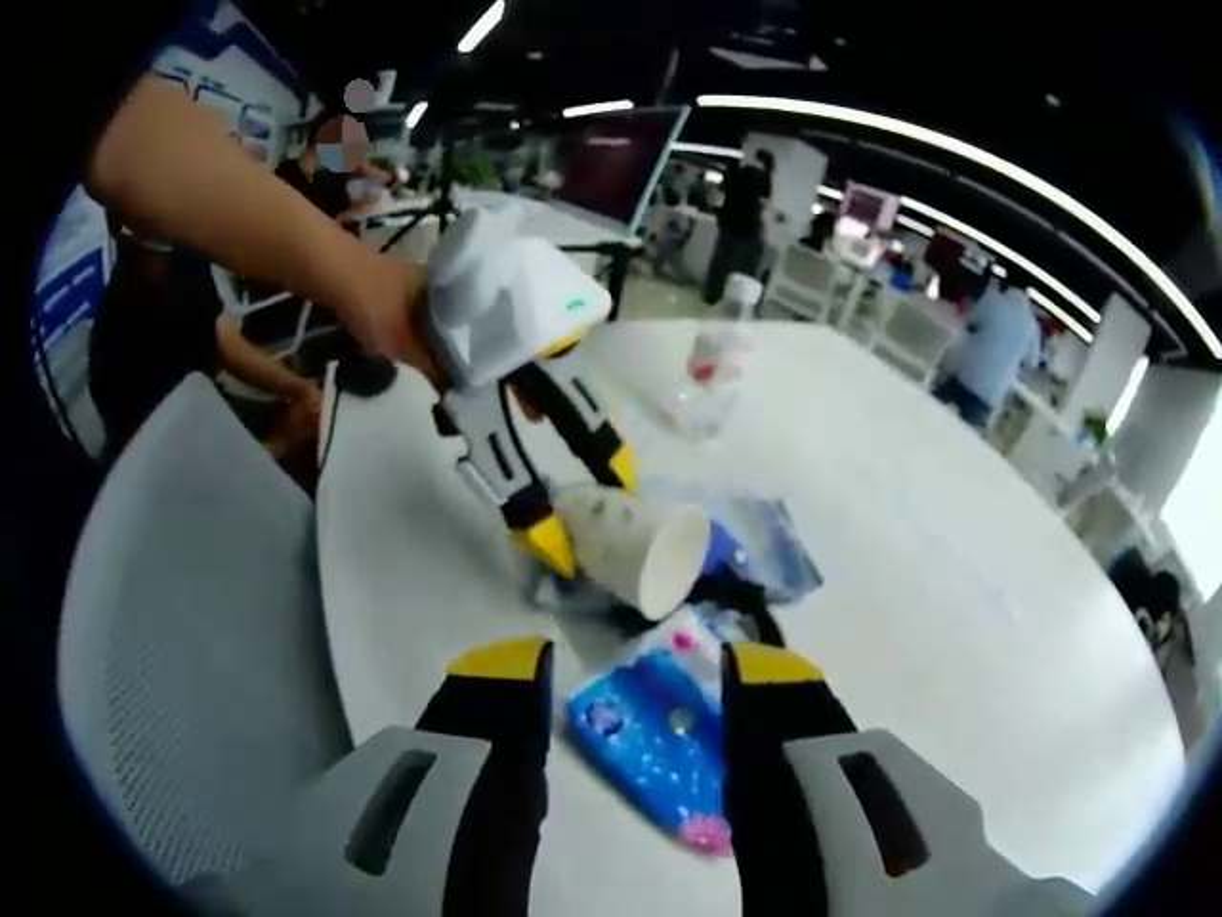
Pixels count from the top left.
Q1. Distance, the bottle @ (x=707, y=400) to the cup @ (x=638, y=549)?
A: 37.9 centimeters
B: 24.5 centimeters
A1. B

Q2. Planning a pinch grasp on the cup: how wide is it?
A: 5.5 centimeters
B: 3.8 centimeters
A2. A

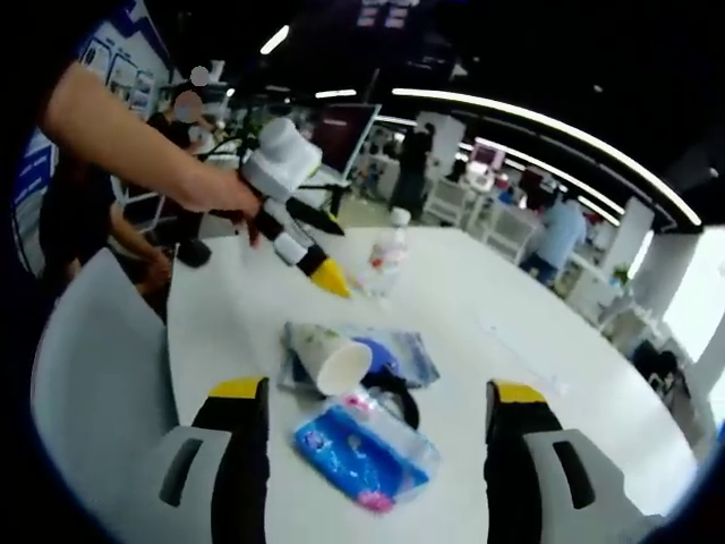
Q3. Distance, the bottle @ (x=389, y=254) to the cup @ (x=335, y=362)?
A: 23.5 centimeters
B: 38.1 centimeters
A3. A

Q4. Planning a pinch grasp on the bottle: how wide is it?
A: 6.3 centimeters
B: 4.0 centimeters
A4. A

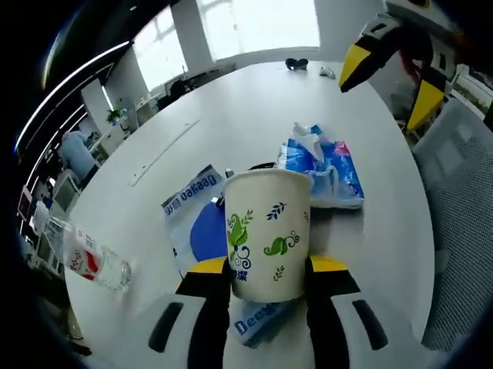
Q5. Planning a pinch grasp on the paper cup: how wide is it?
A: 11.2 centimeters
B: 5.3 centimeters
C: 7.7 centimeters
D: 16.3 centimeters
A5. B

